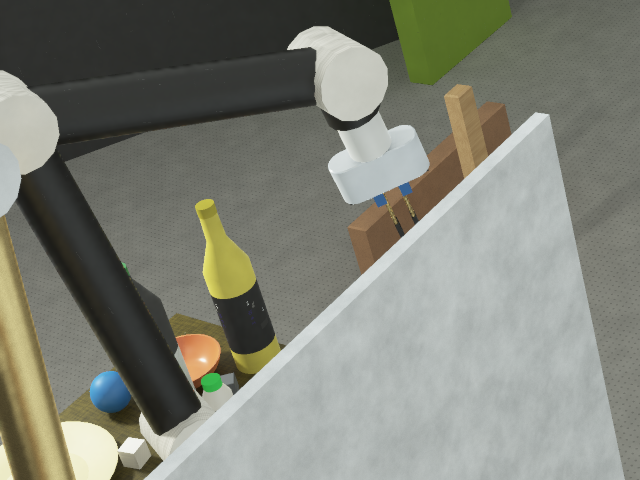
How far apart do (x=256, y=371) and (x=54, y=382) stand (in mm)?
1565

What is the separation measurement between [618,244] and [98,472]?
1.820 m

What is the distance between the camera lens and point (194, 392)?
2184mm

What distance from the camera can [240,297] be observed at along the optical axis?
2399 millimetres

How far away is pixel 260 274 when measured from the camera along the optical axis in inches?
161.24

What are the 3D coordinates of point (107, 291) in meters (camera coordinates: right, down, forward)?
(-0.277, 0.067, 2.022)

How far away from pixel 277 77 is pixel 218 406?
1.825 ft

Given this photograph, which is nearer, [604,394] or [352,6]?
[604,394]

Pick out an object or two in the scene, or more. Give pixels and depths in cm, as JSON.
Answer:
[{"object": "cube", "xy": [134, 453], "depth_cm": 233.1}]

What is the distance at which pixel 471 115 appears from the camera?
3513 mm

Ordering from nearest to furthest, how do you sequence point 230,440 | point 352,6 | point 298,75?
1. point 230,440
2. point 298,75
3. point 352,6

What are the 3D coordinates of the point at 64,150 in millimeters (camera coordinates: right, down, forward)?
(-815, -285, 4944)

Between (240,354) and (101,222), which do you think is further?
(101,222)

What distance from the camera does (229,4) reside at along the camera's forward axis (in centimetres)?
486.5

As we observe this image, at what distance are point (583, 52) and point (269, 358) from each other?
248.2 cm

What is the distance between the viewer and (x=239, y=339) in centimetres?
244.1

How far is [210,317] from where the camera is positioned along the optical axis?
398.5cm

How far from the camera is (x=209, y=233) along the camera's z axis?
236.2 cm
